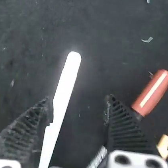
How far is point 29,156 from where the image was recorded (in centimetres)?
8.8

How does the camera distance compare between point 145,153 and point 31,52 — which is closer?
point 145,153

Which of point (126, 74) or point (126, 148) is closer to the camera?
point (126, 148)

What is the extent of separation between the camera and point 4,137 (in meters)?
0.096

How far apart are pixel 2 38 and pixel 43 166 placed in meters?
0.109

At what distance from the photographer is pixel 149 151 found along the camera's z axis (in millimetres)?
88

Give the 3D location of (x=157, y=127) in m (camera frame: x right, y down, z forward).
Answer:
(0.063, 0.038, 0.163)

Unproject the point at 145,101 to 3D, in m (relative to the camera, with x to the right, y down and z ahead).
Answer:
(0.050, 0.014, 0.154)

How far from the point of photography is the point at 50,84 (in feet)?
0.489

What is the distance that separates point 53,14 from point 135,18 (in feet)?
0.222

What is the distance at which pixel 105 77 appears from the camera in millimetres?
153

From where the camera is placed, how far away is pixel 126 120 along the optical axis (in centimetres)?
10.9

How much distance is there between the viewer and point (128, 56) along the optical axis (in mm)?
154

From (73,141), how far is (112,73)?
0.067m

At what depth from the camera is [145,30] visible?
15.3 centimetres

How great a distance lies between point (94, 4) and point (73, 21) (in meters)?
0.021
